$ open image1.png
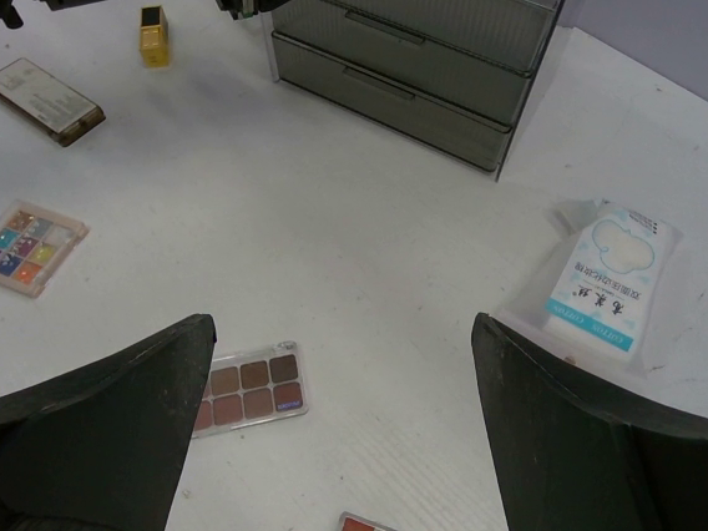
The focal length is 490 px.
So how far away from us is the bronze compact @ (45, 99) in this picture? around 48.0 centimetres
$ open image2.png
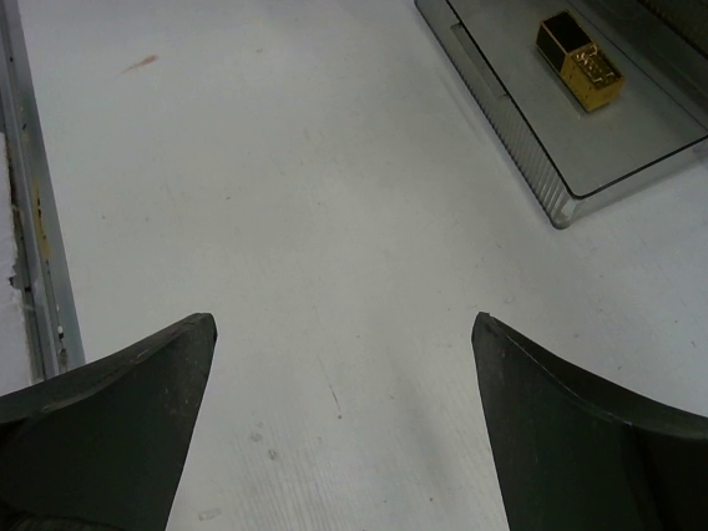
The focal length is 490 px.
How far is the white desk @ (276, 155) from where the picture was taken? around 38.5 centimetres
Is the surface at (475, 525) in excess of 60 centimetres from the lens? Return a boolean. false
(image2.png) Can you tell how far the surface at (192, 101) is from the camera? around 41.7 centimetres
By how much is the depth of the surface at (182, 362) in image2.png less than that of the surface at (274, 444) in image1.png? 20.0 centimetres
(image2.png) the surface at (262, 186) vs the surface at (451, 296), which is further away the surface at (262, 186)
